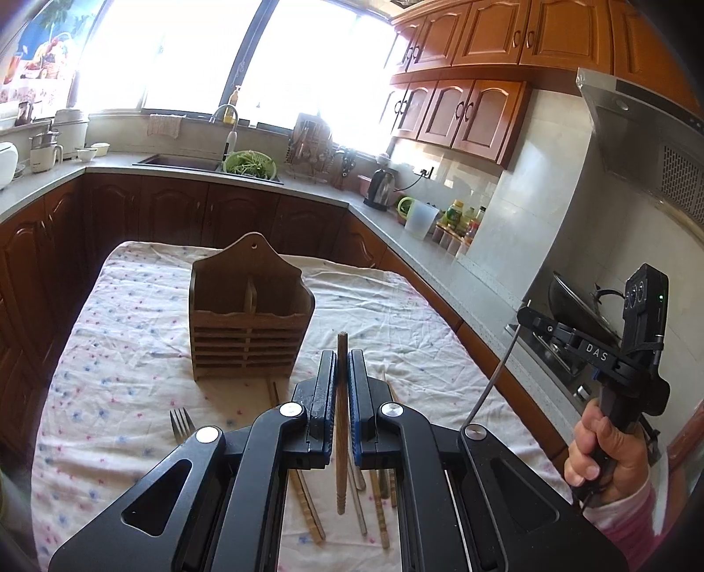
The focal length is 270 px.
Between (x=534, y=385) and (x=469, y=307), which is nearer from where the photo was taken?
(x=534, y=385)

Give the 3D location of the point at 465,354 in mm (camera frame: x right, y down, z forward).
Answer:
(294, 151, 568)

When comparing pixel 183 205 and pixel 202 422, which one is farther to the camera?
pixel 183 205

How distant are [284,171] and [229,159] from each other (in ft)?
1.25

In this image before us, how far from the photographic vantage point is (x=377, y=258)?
1093 mm

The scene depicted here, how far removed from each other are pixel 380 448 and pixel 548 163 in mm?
1083

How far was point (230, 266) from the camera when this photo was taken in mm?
310

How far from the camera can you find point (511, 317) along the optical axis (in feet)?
2.41

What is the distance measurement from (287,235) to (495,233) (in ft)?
3.24

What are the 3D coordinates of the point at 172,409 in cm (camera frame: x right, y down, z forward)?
(-19.9, 14.5, 25.8)

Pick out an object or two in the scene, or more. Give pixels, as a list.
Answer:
- wooden chopstick (341, 422)
- steel range hood (647, 145)

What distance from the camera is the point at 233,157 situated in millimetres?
1323

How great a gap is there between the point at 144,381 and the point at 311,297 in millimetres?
248

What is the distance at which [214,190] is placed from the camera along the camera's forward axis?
1.11m

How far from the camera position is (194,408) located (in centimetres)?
27.4

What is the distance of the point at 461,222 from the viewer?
1304 mm

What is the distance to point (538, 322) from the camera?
19.9 centimetres

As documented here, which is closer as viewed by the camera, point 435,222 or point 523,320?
point 523,320
